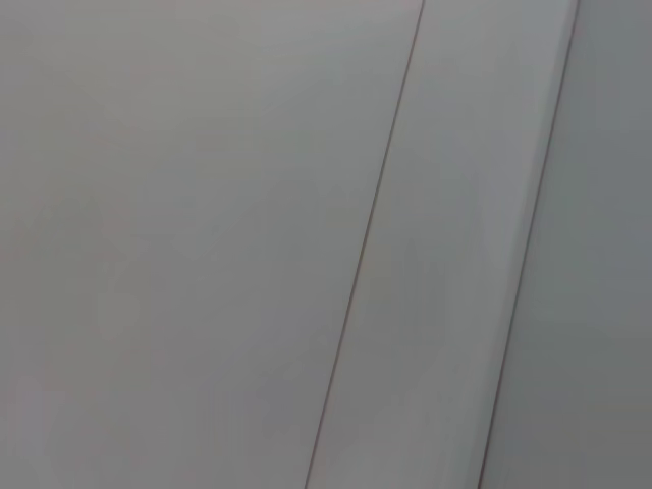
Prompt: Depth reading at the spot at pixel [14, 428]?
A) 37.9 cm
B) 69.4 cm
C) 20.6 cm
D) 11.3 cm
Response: A)

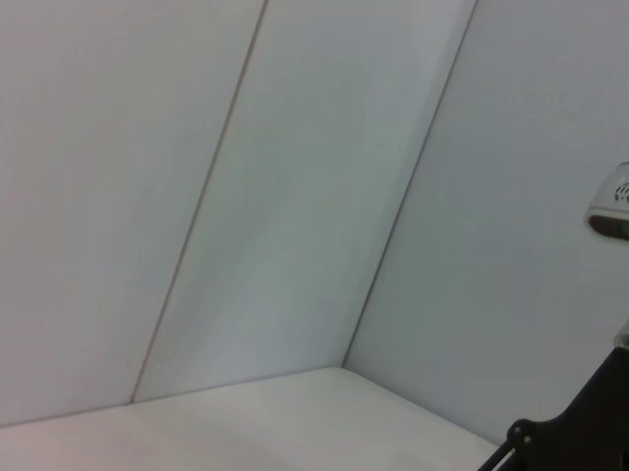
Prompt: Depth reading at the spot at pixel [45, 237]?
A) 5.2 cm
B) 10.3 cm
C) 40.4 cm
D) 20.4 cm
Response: C)

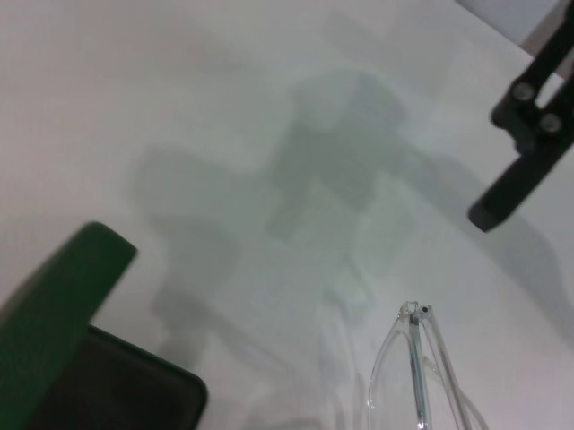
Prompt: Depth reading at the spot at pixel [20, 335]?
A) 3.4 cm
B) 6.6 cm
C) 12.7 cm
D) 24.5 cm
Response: C)

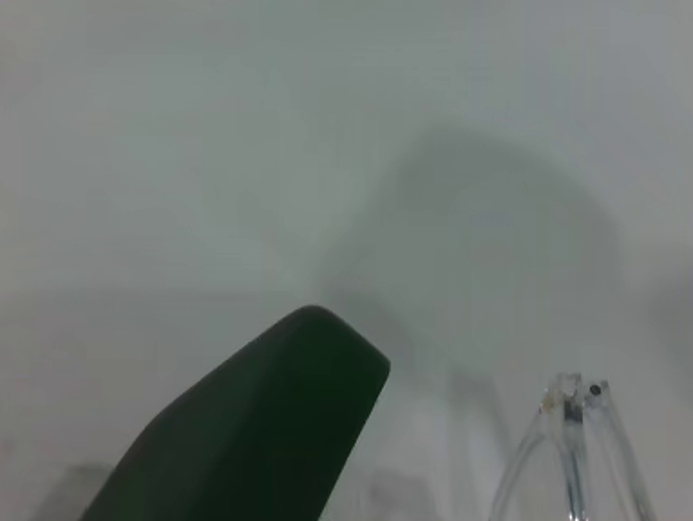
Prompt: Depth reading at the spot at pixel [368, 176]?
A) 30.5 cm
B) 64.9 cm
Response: A)

